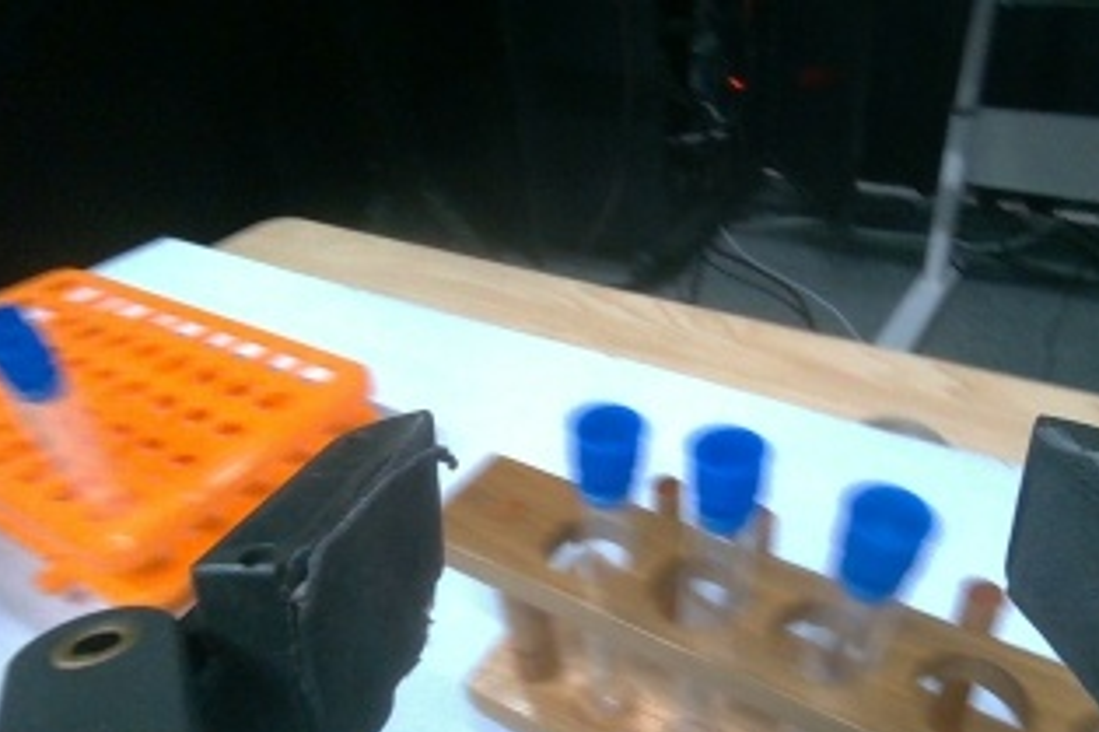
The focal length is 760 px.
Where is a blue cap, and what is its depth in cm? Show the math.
Position in the image: (890, 516)
Edges: (852, 593), (902, 493)
Span in the image = √((902 - 852)² + (593 - 493)²) = 112 px
Physical span ≈ 2.1 cm
Depth = focal length · physical span / span in the image = 760 · 2.1 / 112 = 14.2 cm
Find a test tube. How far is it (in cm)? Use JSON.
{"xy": [838, 639], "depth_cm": 15.6}
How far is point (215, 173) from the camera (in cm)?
131.2
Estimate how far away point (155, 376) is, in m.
0.331
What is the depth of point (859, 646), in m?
0.154
